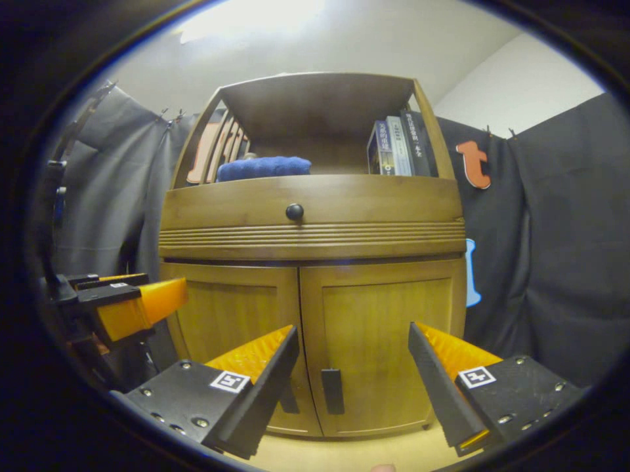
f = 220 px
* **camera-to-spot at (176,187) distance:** 35.1 cm.
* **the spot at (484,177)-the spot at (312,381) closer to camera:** The spot at (312,381).
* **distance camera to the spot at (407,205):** 29.5 cm.
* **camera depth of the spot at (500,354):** 52.5 cm.
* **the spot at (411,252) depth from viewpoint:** 27.5 cm.
